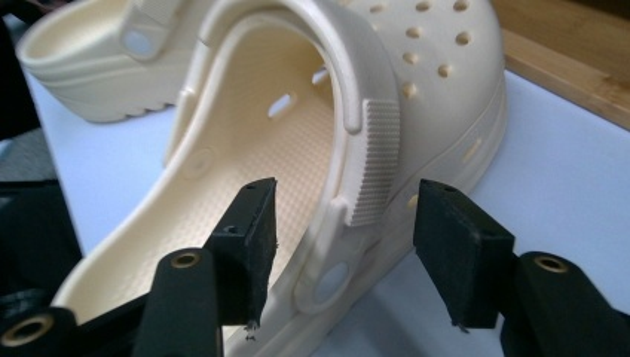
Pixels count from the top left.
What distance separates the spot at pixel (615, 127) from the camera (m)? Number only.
0.171
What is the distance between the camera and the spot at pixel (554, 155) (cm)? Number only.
16.9
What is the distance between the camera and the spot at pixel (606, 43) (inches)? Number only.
7.7
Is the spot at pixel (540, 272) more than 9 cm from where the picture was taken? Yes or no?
no
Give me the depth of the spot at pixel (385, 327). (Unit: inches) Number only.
5.6
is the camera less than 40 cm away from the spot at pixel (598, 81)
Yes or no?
yes
